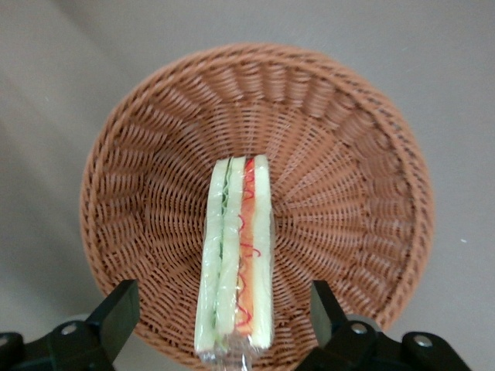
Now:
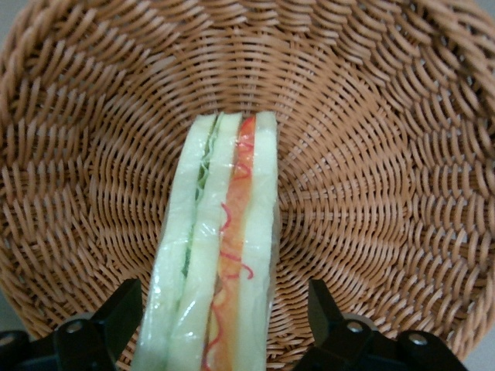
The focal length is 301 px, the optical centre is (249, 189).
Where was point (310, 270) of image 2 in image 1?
[301, 257]
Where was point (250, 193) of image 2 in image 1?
[254, 207]
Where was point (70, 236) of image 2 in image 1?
[135, 247]
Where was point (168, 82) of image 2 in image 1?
[195, 139]
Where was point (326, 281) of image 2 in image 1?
[313, 265]
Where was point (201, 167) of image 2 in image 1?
[223, 194]
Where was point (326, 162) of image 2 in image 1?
[303, 182]
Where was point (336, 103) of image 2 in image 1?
[305, 144]
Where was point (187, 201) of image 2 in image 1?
[217, 215]
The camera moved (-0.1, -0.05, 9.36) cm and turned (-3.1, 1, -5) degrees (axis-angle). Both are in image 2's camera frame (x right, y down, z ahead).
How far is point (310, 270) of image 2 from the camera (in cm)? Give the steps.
In image 1: (301, 257)
Lens distortion: small
Corrected for the turn = (301, 257) rotated by (3.1, -1, 5) degrees = (290, 244)
Parallax in y = 244 - 270 = -26 px
Pixels from centre = 244 - 189 = 55 px
Depth = (focal length · move down - pixels from centre · move ahead) / parallax = (301 · (-0.05) - 55 · 9.36) / (-26) = (-15.05 - 514.8) / (-26) = -529.85 / (-26) = 20.4 cm
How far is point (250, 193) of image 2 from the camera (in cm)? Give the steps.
In image 1: (254, 207)
Lens distortion: small
Corrected for the turn = (254, 207) rotated by (3.1, -1, 5) degrees = (248, 191)
Parallax in x = 248 - 250 = -2 px, too small to triangulate
Depth ≈ 14.1 cm
